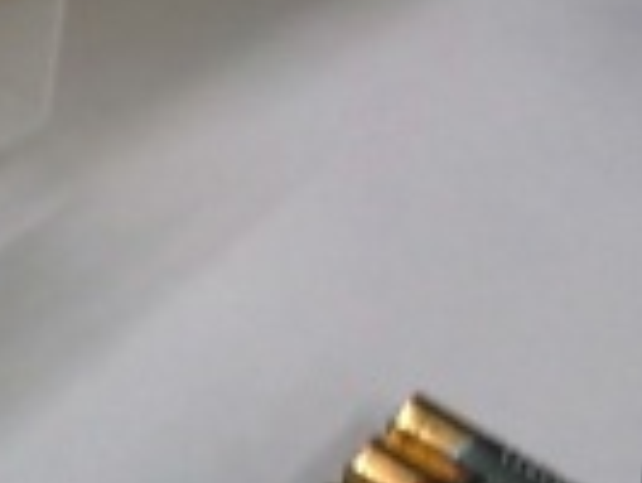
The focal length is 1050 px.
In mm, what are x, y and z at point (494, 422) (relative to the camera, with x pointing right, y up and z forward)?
(31, -34, 213)

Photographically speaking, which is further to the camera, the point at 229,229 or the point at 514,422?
the point at 229,229

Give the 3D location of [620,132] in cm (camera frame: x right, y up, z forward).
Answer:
(7.6, 2.9, 30.8)

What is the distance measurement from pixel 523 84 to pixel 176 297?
0.14 metres

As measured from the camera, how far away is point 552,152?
29.4 cm

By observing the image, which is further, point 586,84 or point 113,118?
point 586,84

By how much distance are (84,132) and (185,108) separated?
1.19 inches

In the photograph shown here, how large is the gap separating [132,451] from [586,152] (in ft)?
0.53

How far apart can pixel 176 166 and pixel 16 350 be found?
7.3cm

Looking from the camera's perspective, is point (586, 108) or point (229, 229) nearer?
point (229, 229)

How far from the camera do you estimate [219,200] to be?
246mm

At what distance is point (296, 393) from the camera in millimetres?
206

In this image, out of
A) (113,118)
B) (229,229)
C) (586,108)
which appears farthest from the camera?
(586,108)

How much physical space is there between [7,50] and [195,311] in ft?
0.21

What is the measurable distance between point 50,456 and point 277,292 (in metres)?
0.07

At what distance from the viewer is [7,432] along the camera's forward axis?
0.18 meters

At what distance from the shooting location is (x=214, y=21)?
31.0 cm

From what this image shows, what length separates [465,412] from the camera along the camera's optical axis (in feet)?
0.70

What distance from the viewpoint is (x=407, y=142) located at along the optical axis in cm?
28.2

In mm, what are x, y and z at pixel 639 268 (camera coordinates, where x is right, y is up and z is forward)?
(69, -6, 263)

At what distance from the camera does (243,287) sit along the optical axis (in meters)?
0.23

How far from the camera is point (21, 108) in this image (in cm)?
20.1

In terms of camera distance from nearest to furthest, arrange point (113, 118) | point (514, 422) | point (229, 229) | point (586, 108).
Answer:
1. point (514, 422)
2. point (229, 229)
3. point (113, 118)
4. point (586, 108)
